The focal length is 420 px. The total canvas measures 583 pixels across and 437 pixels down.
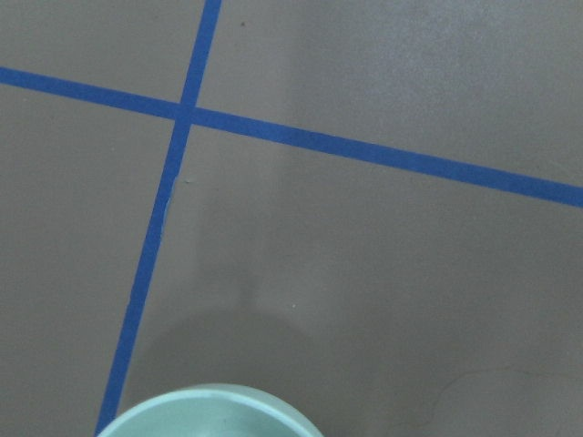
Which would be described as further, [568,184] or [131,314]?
[131,314]

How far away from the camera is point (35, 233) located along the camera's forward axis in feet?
0.832

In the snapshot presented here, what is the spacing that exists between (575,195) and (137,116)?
0.799 feet

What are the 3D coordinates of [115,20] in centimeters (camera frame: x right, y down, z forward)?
(-10.6, -11.8, 25.2)

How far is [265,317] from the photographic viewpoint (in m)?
0.232

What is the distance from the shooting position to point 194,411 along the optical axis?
0.209 metres

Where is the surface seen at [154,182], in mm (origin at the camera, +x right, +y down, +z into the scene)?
(-80, -20, 244)

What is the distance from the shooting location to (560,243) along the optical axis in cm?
21.4

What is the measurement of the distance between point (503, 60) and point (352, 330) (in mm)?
164

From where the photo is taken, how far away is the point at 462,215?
22.1 centimetres

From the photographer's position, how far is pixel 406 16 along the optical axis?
229 millimetres

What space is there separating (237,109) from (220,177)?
0.040 m

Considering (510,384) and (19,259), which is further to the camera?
(19,259)

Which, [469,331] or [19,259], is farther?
[19,259]

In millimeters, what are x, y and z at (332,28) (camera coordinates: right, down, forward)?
(22, -105, 234)

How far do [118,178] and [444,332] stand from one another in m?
0.202

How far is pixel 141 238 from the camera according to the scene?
244 mm

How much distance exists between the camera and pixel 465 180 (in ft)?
0.726

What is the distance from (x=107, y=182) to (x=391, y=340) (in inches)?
7.26

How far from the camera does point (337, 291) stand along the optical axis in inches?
8.96

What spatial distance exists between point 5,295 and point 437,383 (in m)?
0.256
